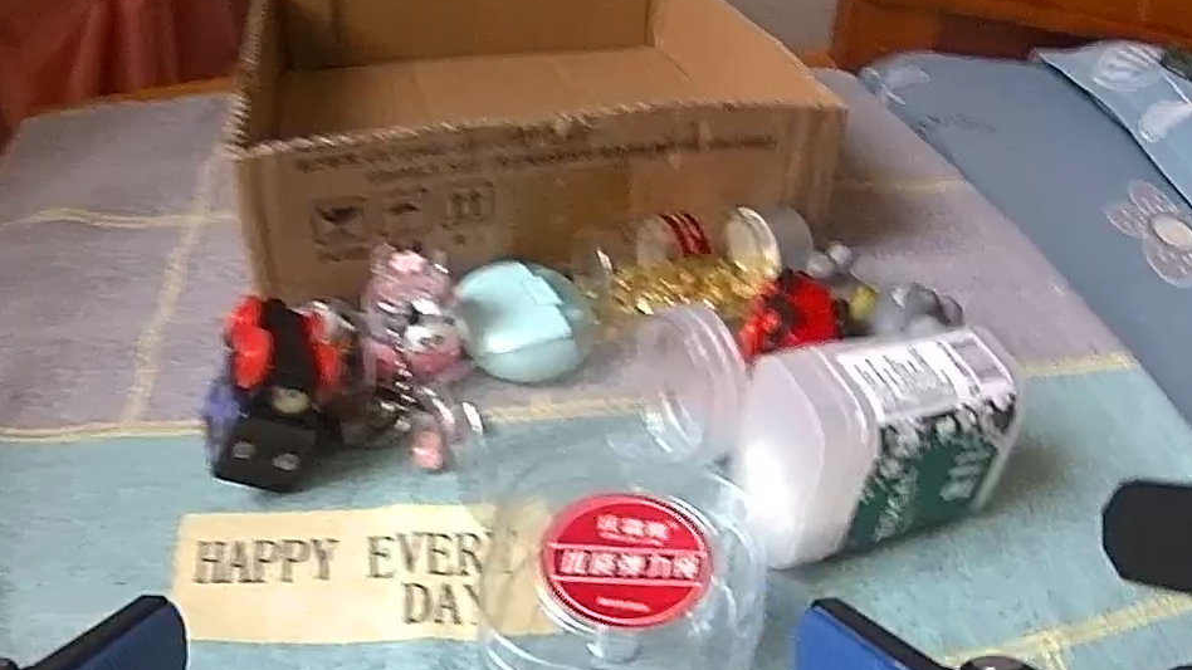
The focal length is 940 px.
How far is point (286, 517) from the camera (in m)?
0.30
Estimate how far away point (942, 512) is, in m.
0.27
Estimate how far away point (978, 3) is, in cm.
83.0
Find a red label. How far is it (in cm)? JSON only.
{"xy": [625, 558], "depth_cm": 23.3}
